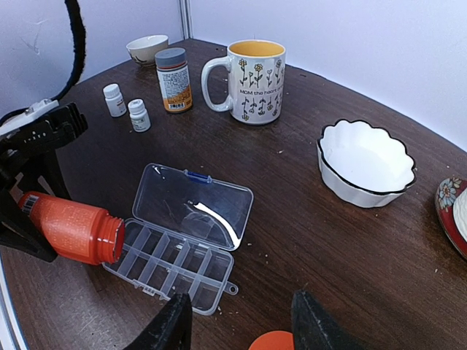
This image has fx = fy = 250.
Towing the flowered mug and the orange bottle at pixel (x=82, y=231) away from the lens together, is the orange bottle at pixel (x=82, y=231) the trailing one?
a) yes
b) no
a

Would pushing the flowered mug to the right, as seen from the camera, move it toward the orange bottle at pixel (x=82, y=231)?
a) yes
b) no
b

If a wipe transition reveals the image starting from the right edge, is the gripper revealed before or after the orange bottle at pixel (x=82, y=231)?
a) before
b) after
a

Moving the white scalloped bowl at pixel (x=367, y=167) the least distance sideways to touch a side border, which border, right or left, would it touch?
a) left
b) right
b

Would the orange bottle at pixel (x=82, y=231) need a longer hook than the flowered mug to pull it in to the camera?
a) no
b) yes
a

